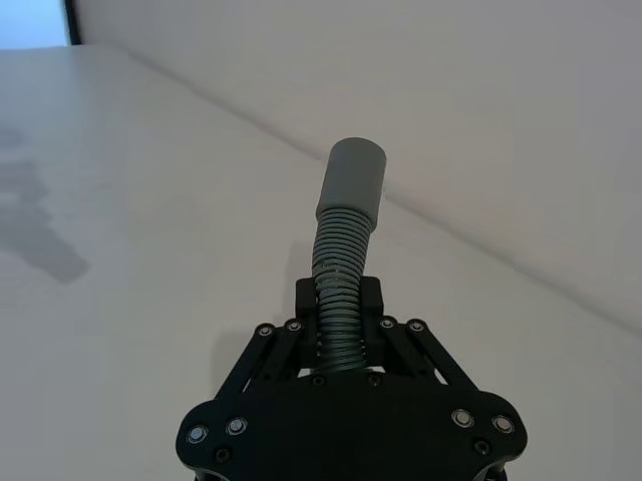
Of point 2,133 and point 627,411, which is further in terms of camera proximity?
point 2,133

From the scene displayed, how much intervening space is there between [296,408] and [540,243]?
0.320 meters

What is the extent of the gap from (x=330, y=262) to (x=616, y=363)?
258 millimetres

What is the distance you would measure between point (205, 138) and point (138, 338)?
276mm

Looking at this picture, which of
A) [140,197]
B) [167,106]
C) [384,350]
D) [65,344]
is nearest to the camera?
[384,350]

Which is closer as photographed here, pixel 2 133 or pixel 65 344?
pixel 65 344

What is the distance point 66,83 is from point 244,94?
0.230 metres

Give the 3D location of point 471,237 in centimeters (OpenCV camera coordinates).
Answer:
(14.8, -0.2, 39.0)

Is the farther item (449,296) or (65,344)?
(449,296)

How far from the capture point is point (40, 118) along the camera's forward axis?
1.410ft

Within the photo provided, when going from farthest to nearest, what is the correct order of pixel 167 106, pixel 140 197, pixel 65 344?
pixel 167 106 > pixel 140 197 > pixel 65 344

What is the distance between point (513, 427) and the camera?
105mm

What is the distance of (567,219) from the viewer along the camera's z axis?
32.9 centimetres

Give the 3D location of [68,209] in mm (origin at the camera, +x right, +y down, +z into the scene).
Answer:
(-217, -26, 334)

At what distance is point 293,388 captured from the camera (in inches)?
4.52

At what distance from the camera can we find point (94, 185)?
0.365m

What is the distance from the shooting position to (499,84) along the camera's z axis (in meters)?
0.316

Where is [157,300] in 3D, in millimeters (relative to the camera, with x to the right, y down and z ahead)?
(-118, 43, 280)

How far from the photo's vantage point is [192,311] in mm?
276

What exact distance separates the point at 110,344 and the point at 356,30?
344 mm

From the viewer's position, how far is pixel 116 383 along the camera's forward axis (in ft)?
0.756

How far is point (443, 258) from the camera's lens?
1.175 feet

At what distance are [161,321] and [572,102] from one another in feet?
1.095
